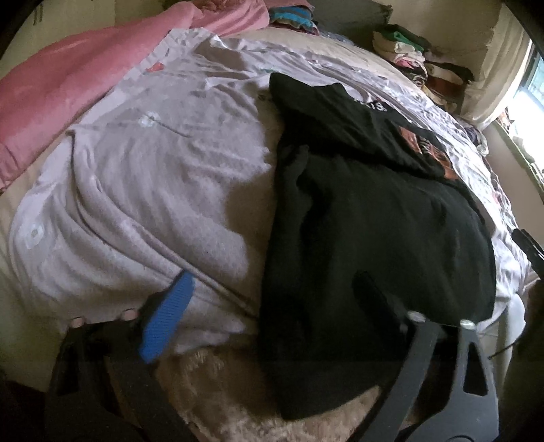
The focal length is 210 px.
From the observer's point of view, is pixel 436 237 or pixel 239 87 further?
pixel 239 87

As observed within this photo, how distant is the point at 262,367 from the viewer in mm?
112

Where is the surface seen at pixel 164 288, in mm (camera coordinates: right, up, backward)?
(-73, -48, -123)

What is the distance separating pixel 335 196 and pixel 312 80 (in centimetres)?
34.3

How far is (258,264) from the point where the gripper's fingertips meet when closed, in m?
0.013

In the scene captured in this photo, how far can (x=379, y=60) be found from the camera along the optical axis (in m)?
1.086

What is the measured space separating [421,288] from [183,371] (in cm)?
21.7

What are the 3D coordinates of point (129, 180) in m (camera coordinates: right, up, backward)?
(-0.141, 0.036, -0.170)

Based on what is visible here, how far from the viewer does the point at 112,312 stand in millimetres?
108

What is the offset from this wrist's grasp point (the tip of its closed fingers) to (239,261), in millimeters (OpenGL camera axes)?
(-22, 5, -8)

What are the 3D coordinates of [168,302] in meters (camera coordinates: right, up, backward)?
(-0.047, -0.039, -0.082)

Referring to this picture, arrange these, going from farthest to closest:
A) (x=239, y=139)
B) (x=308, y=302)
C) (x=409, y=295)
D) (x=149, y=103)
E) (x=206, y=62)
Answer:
(x=206, y=62)
(x=149, y=103)
(x=239, y=139)
(x=409, y=295)
(x=308, y=302)

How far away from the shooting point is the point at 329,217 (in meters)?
0.154

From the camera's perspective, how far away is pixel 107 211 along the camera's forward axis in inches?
5.54

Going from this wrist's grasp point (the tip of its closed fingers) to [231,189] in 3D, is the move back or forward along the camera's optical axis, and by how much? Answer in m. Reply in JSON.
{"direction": "forward", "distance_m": 0.047}

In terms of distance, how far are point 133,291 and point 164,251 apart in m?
0.039

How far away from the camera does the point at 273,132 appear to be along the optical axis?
0.817 feet

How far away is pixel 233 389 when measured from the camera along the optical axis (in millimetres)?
98

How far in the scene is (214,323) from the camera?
0.392ft

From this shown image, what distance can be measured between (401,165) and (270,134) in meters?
0.185

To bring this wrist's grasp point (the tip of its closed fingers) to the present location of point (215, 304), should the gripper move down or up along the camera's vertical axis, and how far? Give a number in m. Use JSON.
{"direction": "down", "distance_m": 0.023}

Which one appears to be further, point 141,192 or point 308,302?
point 141,192

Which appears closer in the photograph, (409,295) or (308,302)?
(308,302)

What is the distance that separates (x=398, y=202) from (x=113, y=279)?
27.9 cm

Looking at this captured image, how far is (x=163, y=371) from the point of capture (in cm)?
9.7

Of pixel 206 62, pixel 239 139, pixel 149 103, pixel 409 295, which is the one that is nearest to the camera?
pixel 409 295

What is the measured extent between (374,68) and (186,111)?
1.066m
